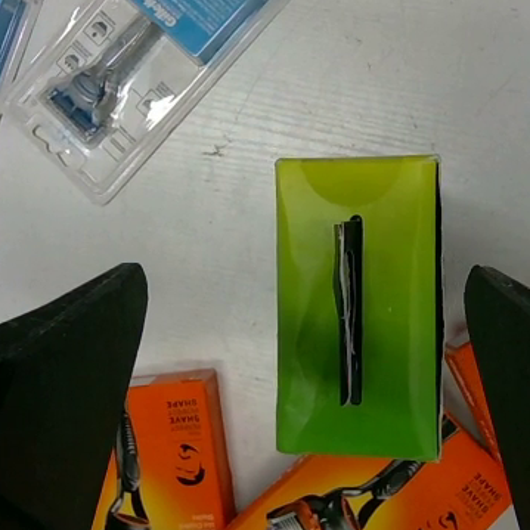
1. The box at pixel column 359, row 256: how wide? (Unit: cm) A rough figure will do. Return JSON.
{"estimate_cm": 5}
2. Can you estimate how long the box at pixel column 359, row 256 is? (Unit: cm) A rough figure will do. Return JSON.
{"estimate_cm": 9}
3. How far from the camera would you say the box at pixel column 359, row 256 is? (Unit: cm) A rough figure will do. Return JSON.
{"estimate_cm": 18}
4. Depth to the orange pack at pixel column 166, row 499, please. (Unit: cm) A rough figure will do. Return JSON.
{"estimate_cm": 35}
